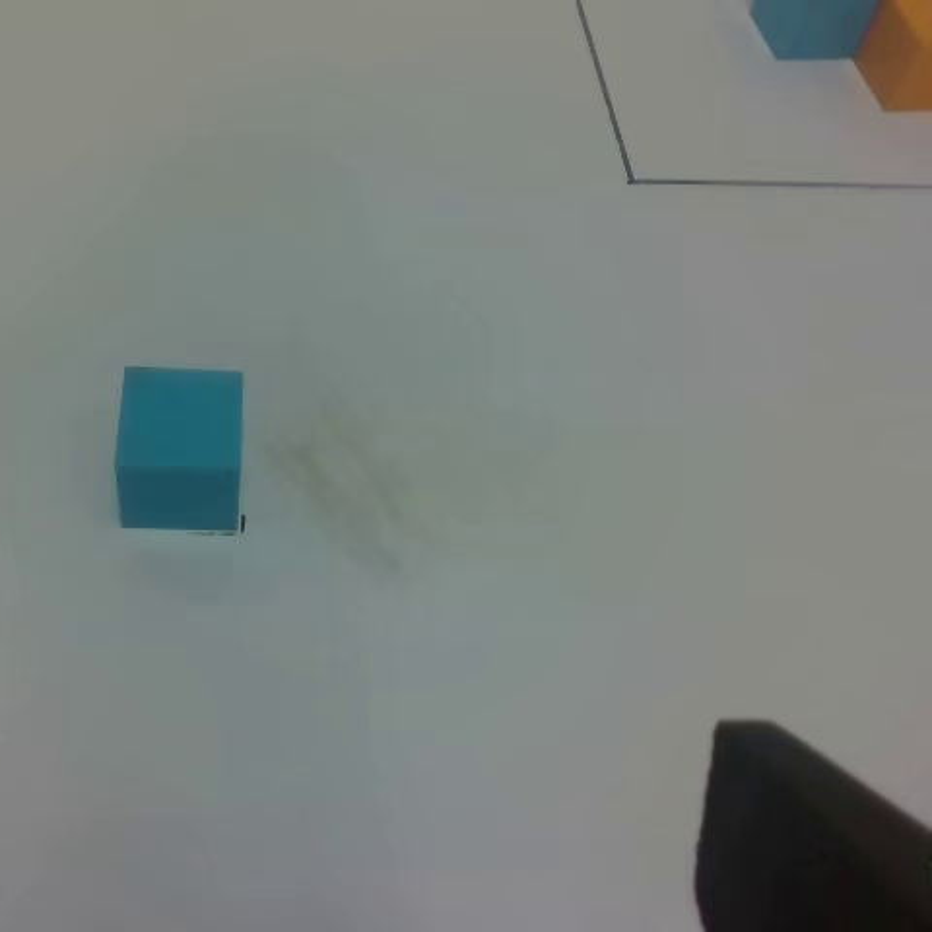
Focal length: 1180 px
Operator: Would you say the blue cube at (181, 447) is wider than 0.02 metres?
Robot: yes
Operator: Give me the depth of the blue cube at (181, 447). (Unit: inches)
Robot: roughly 14.9 inches
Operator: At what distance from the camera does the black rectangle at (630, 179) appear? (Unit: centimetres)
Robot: roughly 51.8 centimetres
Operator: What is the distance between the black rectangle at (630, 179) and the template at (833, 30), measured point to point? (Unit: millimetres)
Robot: roughly 144 millimetres
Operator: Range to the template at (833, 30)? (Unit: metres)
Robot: roughly 0.565 metres
